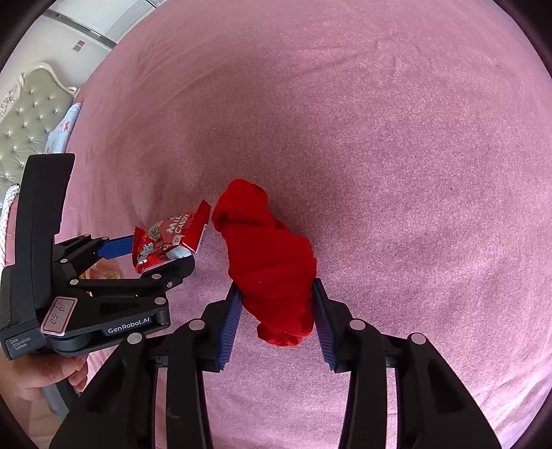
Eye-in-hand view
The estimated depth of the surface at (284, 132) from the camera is 134 mm.
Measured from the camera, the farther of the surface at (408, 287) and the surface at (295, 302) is the surface at (408, 287).
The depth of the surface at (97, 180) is 273 mm.
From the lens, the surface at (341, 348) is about 64 mm away.
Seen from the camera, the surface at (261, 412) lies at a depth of 151 mm.
